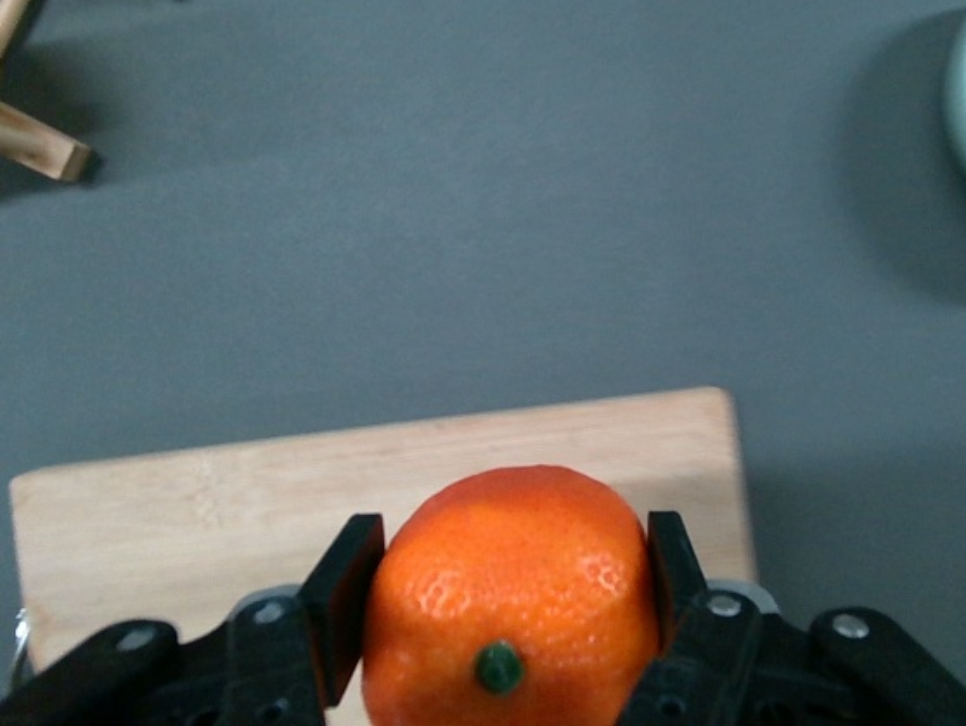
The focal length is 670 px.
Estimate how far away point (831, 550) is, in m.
0.307
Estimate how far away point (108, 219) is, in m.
0.321
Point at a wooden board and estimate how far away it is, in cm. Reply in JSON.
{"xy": [163, 536], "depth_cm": 30.5}
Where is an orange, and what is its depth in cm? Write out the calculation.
Pixel: (509, 612)
Edges: (369, 596), (651, 596)
Span in pixels = 651 - 369 = 282 px
Actual span ~ 5.6 cm
Depth = focal length * actual span / span in pixels = 670 * 5.6 / 282 = 13.3 cm
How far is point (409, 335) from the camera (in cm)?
31.5
